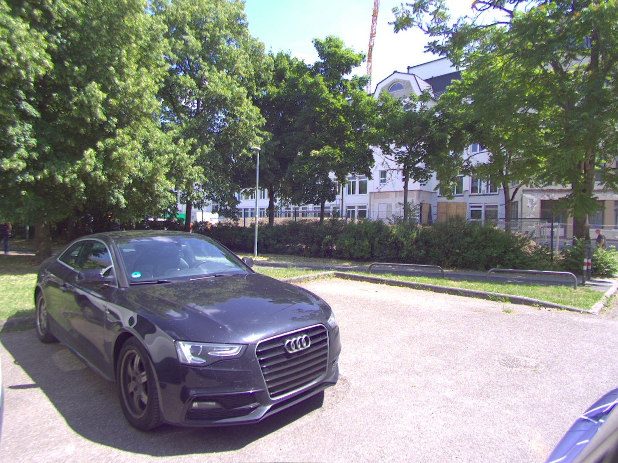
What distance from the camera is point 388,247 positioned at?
15.5m

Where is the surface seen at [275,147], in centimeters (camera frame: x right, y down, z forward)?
(-154, -376, 1769)

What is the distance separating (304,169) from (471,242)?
7099 mm

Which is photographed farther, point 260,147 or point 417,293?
point 260,147

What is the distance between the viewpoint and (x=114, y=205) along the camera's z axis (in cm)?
1168

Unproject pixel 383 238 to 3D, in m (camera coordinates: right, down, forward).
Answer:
(2.99, 0.25, 15.68)

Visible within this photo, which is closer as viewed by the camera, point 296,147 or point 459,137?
point 459,137

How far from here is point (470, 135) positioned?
15.3m

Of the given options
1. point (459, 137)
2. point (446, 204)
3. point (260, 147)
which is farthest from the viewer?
point (446, 204)

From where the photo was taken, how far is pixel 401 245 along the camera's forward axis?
15.0 meters

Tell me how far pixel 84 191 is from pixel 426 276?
9463 mm

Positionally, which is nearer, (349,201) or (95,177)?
(95,177)

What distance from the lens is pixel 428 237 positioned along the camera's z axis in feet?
48.9

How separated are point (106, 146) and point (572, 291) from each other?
11.8m

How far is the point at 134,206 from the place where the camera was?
1288 cm

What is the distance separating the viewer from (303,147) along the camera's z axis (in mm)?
17364

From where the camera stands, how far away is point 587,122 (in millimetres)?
12387

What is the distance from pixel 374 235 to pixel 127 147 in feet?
32.3

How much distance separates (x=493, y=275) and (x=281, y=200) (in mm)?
12040

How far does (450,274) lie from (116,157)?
10.1 metres

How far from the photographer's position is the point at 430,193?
48.9 metres

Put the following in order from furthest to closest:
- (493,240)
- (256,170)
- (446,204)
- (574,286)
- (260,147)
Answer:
(446,204) > (256,170) > (260,147) > (493,240) > (574,286)

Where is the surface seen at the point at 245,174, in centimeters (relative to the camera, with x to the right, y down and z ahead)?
(-348, -299, 2067)
